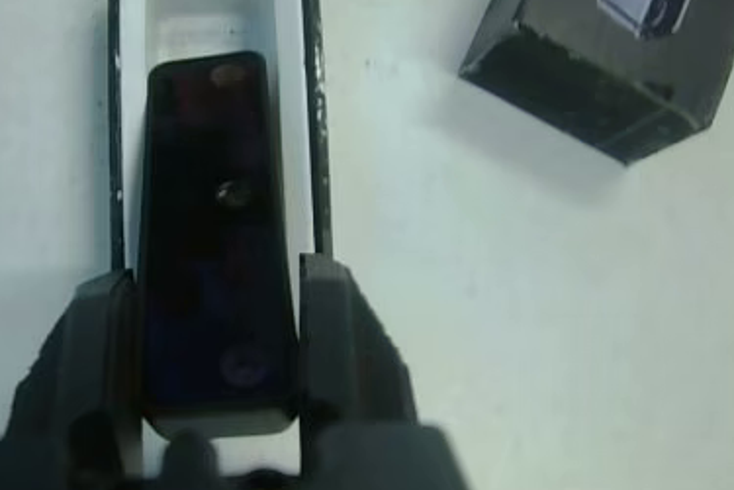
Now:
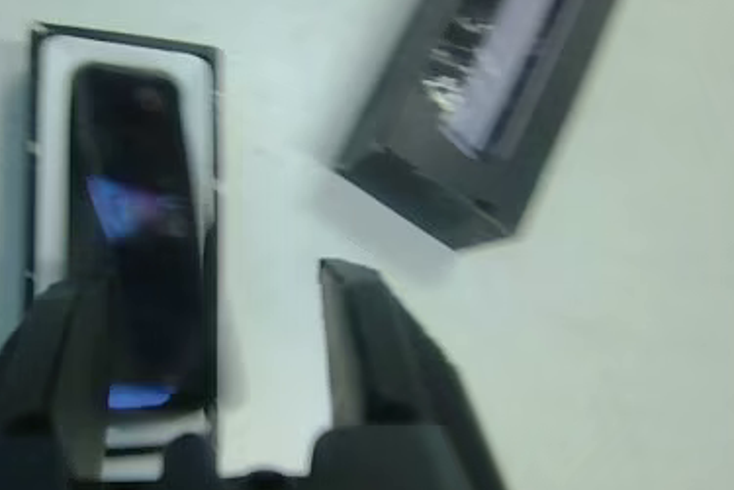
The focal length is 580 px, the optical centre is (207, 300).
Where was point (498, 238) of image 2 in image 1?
[684, 134]
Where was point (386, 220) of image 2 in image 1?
[529, 132]
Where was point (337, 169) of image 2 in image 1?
[464, 74]
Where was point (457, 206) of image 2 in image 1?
[626, 97]
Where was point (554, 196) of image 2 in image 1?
out of view
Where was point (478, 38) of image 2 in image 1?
out of view
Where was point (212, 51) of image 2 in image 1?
out of view
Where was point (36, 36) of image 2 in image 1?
out of view
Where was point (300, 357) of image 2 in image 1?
[430, 294]
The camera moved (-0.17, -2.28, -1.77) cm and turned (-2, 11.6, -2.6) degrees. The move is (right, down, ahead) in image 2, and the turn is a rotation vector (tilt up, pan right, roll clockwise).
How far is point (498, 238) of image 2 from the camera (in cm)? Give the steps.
Same point in image 1: (684, 134)
Lens distortion: small
With the camera's turn undone = (684, 134) rotated by (2, -11.6, 2.6) degrees = (523, 152)
Disparity in y = 152 − 238 = -86 px
Pixels from centre = 152 − 300 = -148 px
Depth = (focal length × move down − pixels from centre × move ahead) ÷ disparity = (580 × (-2.28) − (-148) × (-1.77)) ÷ (-86) = (-1322.4 − 261.96) ÷ (-86) = -1584.36 ÷ (-86) = 18.4 cm
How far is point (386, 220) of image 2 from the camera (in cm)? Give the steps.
Same point in image 1: (529, 132)
Lens distortion: small
With the camera's turn undone = (529, 132) rotated by (2, -11.6, 2.6) degrees = (398, 136)
Disparity in y = 136 − 220 = -84 px
Pixels from centre = 136 − 300 = -164 px
Depth = (focal length × move down − pixels from centre × move ahead) ÷ disparity = (580 × (-2.28) − (-164) × (-1.77)) ÷ (-84) = (-1322.4 − 290.28) ÷ (-84) = -1612.68 ÷ (-84) = 19.2 cm
